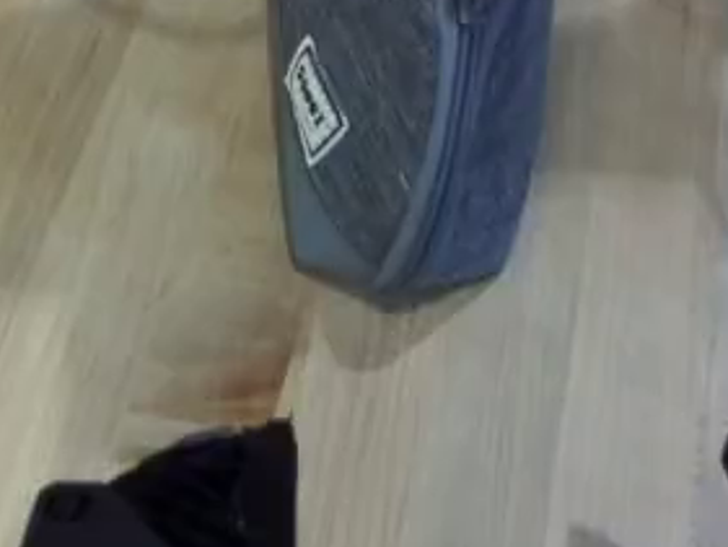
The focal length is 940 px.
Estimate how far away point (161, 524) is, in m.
0.112
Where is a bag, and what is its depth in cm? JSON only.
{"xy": [415, 1], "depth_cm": 26.0}
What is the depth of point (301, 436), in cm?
29.9
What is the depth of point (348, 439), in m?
0.301
